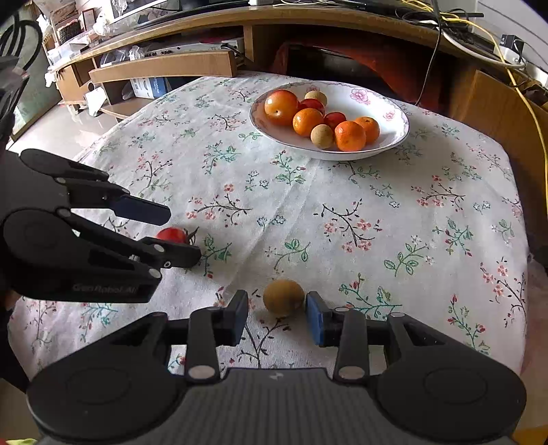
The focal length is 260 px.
Estimate the small yellow-brown fruit's real width, not how big it looks in the image.
Answer:
Looks like 2.5cm.
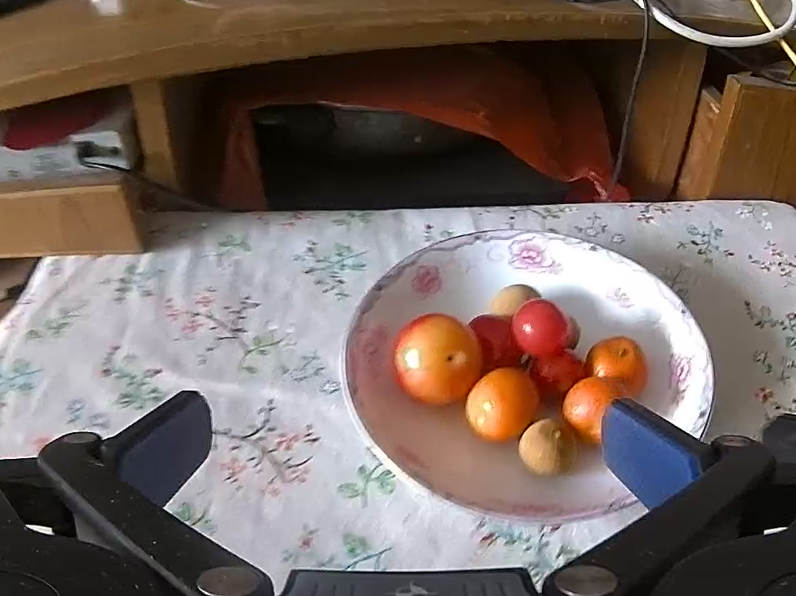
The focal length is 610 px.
Estimate the fruit's real width, not how big it looks in the image.
Answer:
Looks like 3.5cm.
